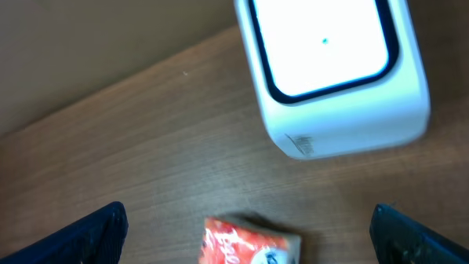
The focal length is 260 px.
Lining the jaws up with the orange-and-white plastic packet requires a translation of 0.3 inches left and 3.1 inches down.
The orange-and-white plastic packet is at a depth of 7.0 inches.
